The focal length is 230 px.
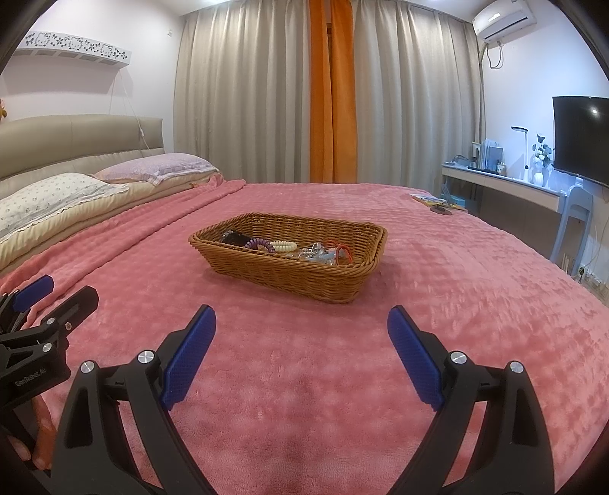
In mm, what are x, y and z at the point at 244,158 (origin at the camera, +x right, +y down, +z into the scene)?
(-541, -822, 2005)

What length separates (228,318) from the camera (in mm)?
259

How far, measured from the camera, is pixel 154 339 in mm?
210

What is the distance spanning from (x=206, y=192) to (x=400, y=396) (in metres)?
1.200

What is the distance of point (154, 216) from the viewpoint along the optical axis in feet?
2.210

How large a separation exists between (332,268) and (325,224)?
0.190 meters

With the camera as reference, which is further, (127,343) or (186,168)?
(186,168)

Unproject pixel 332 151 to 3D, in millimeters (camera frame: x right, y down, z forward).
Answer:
(248, -834, 1906)

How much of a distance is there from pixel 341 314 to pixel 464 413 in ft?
0.749

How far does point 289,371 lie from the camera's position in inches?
7.43

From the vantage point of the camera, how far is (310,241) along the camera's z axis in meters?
0.433

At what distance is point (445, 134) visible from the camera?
1.738 metres

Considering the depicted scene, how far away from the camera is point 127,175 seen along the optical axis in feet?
2.621

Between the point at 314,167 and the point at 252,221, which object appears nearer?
the point at 252,221

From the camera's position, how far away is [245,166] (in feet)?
6.686

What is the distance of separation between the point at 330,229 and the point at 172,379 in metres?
0.377

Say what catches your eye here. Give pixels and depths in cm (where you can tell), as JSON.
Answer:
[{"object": "purple coil hair tie", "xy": [259, 242]}, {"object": "TV", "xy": [581, 139]}, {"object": "cream coil tie", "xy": [284, 246]}, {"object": "brown wicker basket", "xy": [293, 274], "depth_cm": 28.2}, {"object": "chair", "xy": [578, 214]}, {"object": "desk", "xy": [502, 189]}]

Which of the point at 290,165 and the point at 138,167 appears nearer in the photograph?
the point at 138,167
